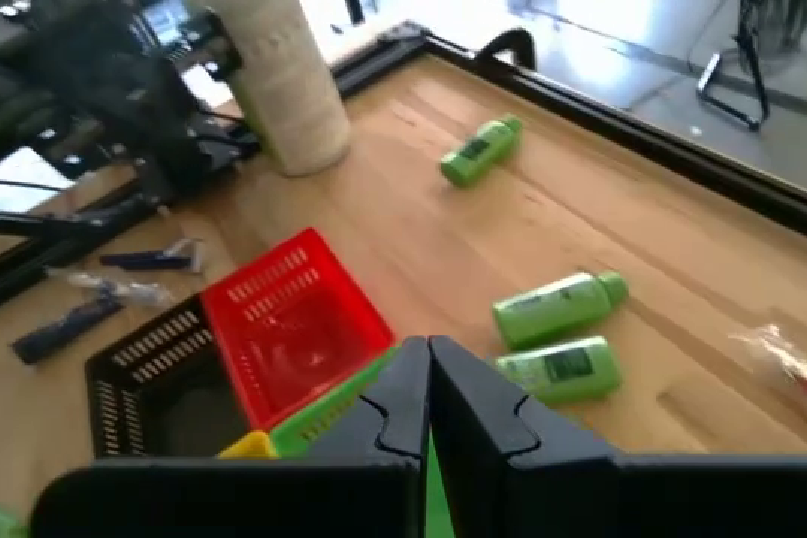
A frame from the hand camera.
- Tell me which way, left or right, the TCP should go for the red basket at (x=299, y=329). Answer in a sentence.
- With respect to the fingers, the red basket is located on the left.
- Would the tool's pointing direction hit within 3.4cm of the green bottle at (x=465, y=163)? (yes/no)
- No.
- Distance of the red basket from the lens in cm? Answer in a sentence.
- From the viewpoint of this photo, the red basket is 43cm away.
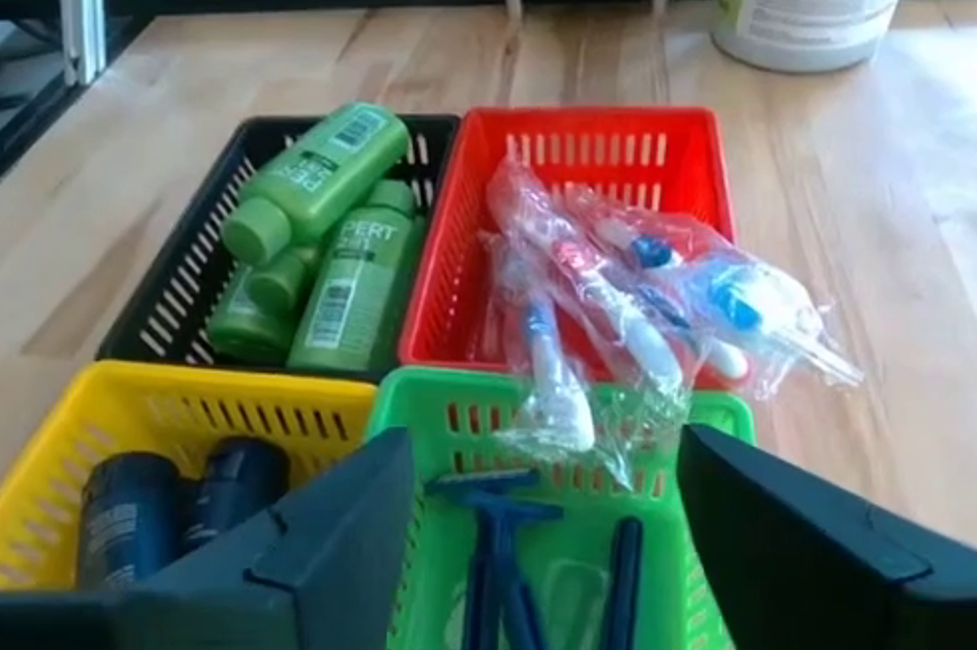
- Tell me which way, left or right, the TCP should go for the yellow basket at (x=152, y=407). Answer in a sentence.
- With respect to the fingers, the yellow basket at (x=152, y=407) is located on the left.
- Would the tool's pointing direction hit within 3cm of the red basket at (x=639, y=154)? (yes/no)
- No.
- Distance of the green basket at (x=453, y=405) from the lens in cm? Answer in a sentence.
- From the viewpoint of this photo, the green basket at (x=453, y=405) is 21cm away.
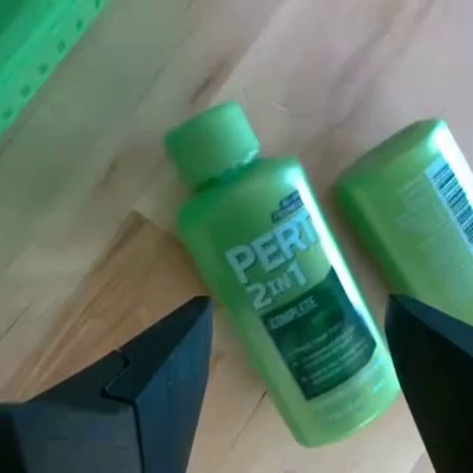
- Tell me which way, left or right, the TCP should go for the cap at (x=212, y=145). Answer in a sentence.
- With respect to the fingers, the cap at (x=212, y=145) is located on the left.
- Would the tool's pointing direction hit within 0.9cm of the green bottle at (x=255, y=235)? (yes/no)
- No.
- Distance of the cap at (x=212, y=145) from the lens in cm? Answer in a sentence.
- From the viewpoint of this photo, the cap at (x=212, y=145) is 11cm away.
